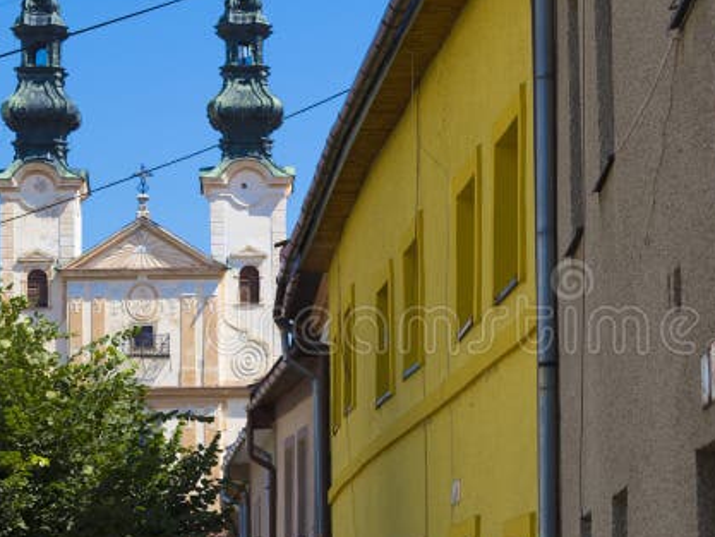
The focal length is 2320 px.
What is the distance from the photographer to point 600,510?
993 centimetres

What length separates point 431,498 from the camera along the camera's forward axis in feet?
55.5

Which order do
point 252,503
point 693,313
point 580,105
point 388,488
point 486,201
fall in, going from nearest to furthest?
point 693,313
point 580,105
point 486,201
point 388,488
point 252,503

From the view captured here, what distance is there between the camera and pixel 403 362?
18.9 m

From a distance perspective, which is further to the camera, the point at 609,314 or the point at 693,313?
the point at 609,314

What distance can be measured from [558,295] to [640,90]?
283 cm

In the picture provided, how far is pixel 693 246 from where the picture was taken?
7.51m

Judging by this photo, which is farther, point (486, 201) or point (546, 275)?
point (486, 201)

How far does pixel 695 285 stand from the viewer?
7.45 metres

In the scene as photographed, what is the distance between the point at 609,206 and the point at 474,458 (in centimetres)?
527

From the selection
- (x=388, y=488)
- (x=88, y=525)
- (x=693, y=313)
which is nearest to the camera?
(x=693, y=313)

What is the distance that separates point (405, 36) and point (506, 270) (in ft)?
9.10

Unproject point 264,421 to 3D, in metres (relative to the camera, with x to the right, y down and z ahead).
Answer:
(-1.48, 2.44, 37.07)

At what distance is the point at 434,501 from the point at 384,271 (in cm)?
366

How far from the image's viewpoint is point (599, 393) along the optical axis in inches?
395

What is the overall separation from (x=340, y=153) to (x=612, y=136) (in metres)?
10.7

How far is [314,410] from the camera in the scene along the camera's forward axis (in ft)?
92.3

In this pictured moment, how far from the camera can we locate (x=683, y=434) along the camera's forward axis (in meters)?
7.70

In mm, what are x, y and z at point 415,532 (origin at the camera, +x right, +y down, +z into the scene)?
(452, 2052, 17968)

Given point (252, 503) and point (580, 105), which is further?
point (252, 503)

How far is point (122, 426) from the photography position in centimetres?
2884

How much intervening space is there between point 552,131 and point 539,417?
4.75 feet

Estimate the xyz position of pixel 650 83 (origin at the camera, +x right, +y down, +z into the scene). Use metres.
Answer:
(1.08, -0.68, 8.53)
